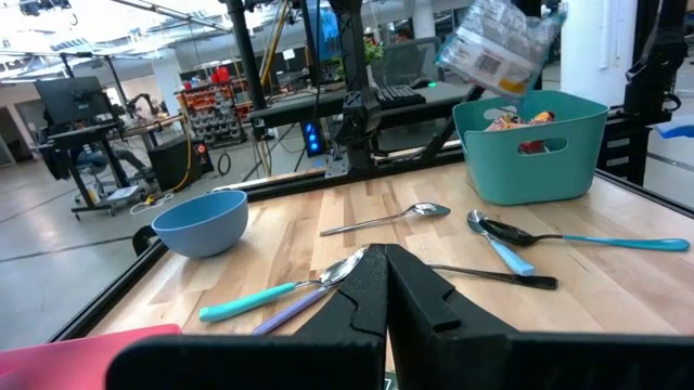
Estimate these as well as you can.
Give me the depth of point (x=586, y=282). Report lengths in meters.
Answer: 0.335
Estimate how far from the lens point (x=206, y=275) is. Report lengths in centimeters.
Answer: 48.8
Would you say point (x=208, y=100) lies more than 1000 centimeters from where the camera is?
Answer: no
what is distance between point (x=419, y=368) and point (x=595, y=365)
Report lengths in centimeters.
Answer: 3.8
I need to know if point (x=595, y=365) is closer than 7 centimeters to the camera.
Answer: yes
